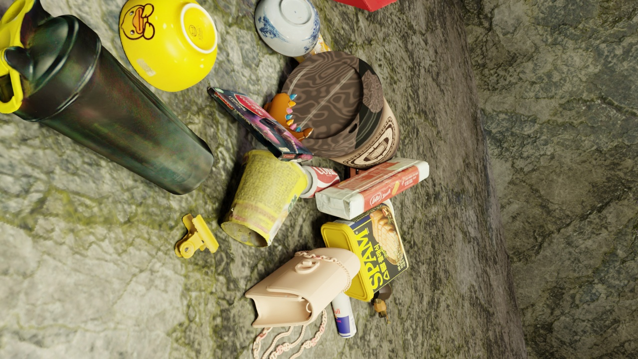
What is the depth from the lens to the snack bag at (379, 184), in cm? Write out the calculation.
Opposite edges: (319, 211), (427, 162)
True span parallel to the image plane ≈ 20.4 cm
Span in the image = √((427 - 319)² + (211 - 162)²) = 119 px
Focal length ≈ 460 px
Depth = focal length · true span / span in the image = 460 · 20.4 / 119 = 78.9 cm
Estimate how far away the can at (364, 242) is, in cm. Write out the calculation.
Opposite edges: (339, 219), (369, 301)
True span parallel to the image plane ≈ 14.6 cm
Span in the image = √((369 - 339)² + (301 - 219)²) = 87 px
Depth = focal length · true span / span in the image = 460 · 14.6 / 87 = 77.2 cm
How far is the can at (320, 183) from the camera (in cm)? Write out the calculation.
Opposite edges: (299, 196), (337, 174)
True span parallel to the image plane ≈ 7.6 cm
Span in the image = √((337 - 299)² + (196 - 174)²) = 44 px
Depth = focal length · true span / span in the image = 460 · 7.6 / 44 = 79.5 cm
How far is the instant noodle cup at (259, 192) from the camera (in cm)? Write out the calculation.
Opposite edges: (280, 160), (244, 243)
True span parallel to the image plane ≈ 12.3 cm
Span in the image = √((280 - 244)² + (243 - 160)²) = 90 px
Depth = focal length · true span / span in the image = 460 · 12.3 / 90 = 62.9 cm
